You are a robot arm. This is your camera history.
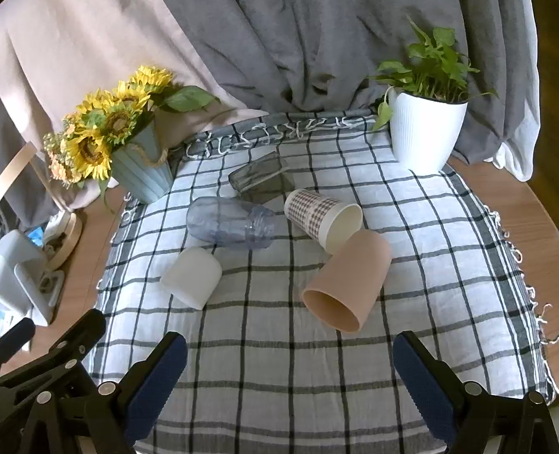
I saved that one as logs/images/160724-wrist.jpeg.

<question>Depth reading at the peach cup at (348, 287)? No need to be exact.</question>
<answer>That's 24 centimeters.</answer>
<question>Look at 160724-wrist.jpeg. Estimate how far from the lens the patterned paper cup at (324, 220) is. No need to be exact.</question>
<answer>I'd say 31 centimeters.</answer>
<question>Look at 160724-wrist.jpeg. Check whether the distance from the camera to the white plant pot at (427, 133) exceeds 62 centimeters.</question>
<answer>No</answer>
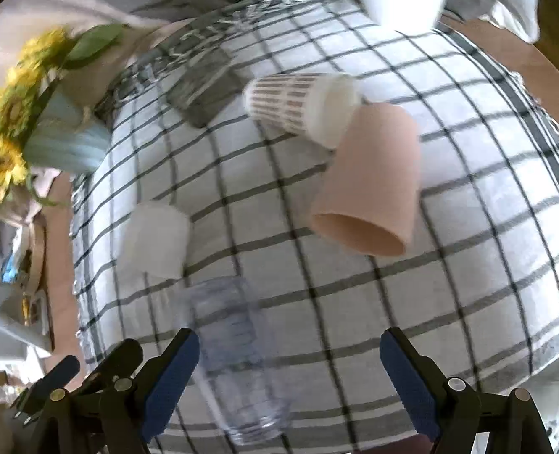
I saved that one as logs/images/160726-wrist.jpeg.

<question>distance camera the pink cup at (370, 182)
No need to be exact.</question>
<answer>Depth: 15 centimeters.</answer>
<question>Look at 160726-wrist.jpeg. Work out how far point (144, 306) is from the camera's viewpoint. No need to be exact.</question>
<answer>The camera is 26 centimeters from point (144, 306).</answer>
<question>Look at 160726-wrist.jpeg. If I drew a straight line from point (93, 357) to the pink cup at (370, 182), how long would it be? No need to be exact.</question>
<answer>Roughly 41 centimeters in a straight line.</answer>
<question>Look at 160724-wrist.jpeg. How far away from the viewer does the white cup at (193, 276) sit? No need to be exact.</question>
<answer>30 centimeters or so.</answer>
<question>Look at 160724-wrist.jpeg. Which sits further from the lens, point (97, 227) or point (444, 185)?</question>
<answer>Point (97, 227), it's more distant.</answer>
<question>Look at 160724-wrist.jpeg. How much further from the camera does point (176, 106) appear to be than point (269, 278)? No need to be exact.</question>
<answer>Point (176, 106) is 8 centimeters farther back.</answer>
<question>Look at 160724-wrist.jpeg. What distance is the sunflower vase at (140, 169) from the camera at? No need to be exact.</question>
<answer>The sunflower vase at (140, 169) sits about 45 centimeters away.</answer>
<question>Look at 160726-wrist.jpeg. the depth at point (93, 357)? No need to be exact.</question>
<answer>About 27 centimeters.</answer>
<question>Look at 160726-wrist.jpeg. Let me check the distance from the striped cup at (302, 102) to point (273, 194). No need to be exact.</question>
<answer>Around 9 centimeters.</answer>
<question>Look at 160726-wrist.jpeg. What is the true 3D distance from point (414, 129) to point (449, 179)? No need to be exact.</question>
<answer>The distance is about 6 centimeters.</answer>
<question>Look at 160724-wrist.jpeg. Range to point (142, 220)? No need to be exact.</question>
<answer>I'd estimate 49 centimeters.</answer>
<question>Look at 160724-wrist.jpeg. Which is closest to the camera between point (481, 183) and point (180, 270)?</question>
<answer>It's point (180, 270).</answer>
